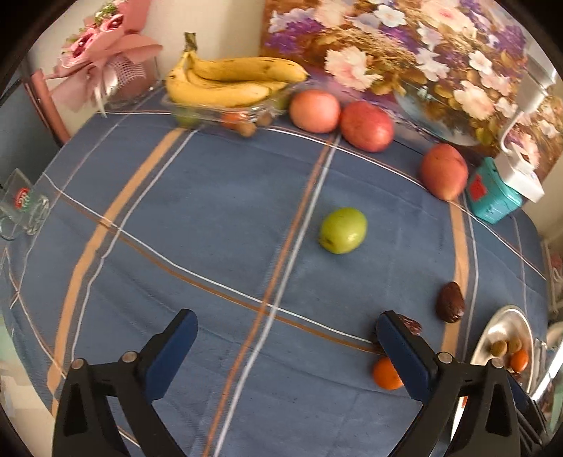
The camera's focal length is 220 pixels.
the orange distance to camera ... 6 inches
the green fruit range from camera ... 7 inches
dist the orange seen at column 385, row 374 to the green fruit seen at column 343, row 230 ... 5 inches
